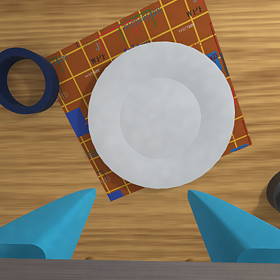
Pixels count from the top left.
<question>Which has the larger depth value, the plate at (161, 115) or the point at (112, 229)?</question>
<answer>My answer is the point at (112, 229).</answer>
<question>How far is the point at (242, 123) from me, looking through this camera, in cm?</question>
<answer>That's 31.5 centimetres.</answer>
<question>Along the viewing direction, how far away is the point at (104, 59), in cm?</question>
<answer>Roughly 29.8 centimetres.</answer>
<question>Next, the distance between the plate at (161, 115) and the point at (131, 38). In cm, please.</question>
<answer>About 12.9 centimetres.</answer>
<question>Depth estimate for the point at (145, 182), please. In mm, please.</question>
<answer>Close to 324 millimetres.</answer>
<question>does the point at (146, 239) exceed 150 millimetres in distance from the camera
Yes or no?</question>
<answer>Yes</answer>
